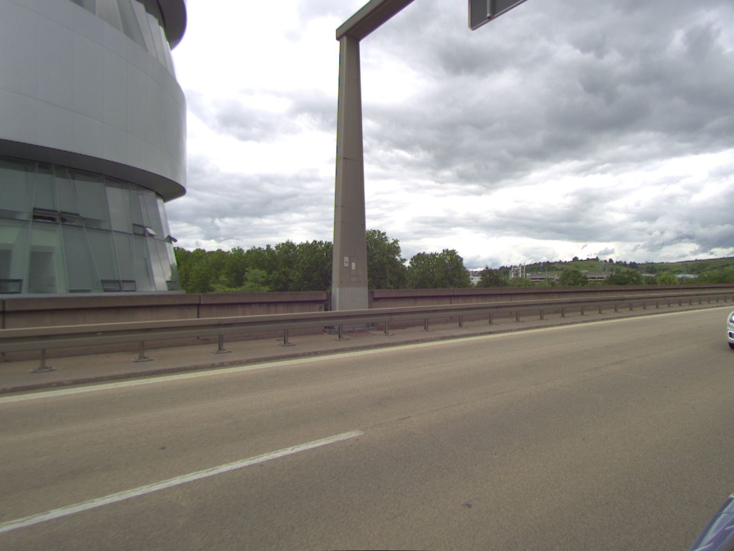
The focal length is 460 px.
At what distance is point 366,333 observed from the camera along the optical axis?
35.3ft

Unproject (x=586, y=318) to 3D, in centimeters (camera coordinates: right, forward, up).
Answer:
(726, 1483, -137)

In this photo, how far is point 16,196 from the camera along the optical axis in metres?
23.3

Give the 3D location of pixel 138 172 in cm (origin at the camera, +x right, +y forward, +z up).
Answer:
(-1458, 2941, 632)

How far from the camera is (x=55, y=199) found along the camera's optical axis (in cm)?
2477

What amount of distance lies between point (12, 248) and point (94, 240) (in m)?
4.21

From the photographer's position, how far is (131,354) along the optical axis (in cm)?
800

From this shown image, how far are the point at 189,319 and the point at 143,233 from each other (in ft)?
82.4

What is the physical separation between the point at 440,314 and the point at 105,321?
23.8 feet

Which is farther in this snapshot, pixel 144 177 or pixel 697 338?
pixel 144 177

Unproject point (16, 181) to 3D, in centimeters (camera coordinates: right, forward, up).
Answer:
(-1768, 2344, 457)

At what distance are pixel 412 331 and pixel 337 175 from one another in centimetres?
413

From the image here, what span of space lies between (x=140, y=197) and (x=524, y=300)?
90.4 ft

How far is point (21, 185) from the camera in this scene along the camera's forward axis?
23507mm

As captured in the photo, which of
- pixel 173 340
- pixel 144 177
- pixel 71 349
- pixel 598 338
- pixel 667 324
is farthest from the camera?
pixel 144 177

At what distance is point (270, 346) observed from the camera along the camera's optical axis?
29.3ft

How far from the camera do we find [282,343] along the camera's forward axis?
9.20 metres

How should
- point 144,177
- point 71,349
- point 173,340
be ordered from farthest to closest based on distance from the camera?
1. point 144,177
2. point 173,340
3. point 71,349

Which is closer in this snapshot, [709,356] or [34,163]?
[709,356]

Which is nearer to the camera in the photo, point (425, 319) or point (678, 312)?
point (425, 319)

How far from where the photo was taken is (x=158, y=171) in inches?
1210

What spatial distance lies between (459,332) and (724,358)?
204 inches

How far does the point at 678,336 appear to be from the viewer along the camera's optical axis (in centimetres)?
1087
